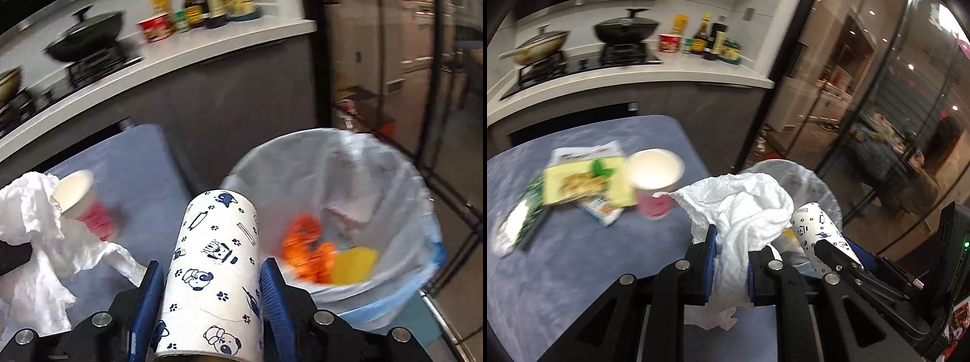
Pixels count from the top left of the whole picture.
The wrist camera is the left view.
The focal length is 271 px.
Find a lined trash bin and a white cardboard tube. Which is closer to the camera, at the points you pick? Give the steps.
Lined trash bin: at (403, 187), depth ≈ 27.0 cm
White cardboard tube: at (216, 269), depth ≈ 10.3 cm
Depths: 10.3 < 27.0
Closer to the camera: white cardboard tube
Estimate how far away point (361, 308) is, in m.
0.21
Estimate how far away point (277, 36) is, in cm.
69.4
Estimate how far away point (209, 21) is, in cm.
83.3
